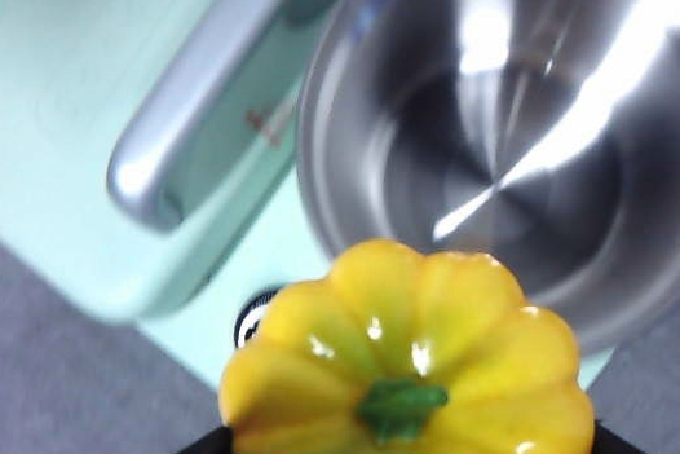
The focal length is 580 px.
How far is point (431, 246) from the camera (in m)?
0.279
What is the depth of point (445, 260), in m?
0.117
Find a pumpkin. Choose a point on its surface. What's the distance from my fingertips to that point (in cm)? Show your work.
Where the fingertips would meet: pixel (410, 444), depth: about 12.3 cm
Pumpkin: pixel (405, 418), depth: about 10.3 cm
Ahead = object depth - fingertip depth = 10.3 - 12.3 = -2.0 cm
Right of the fingertips: about -0.1 cm
Down from the fingertips: about -0.9 cm
Distance = sqrt(ahead^2 + right^2 + down^2) = sqrt((-2.0)^2 + (-0.1)^2 + (-0.9)^2) = 2.2 cm
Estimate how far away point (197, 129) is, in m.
0.231
